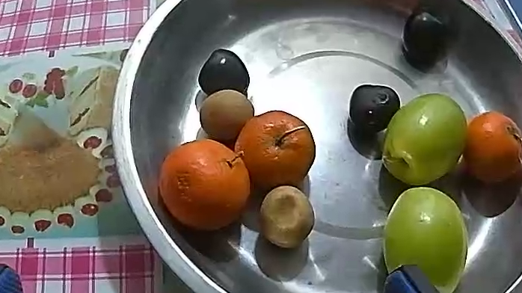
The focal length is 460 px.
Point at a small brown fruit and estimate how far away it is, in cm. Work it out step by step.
Location: (286, 215)
Opposite edges: (287, 186), (287, 247)
Span in the image = 247 - 186 = 61 px
True span ≈ 2.6 cm
Depth = focal length * true span / span in the image = 460 * 2.6 / 61 = 19.6 cm
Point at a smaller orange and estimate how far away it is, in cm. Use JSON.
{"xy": [494, 155], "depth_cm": 19.2}
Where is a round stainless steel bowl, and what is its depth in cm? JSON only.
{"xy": [315, 19], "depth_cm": 27.3}
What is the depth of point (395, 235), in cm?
17.8
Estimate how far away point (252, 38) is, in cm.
26.7
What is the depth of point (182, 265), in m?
0.170
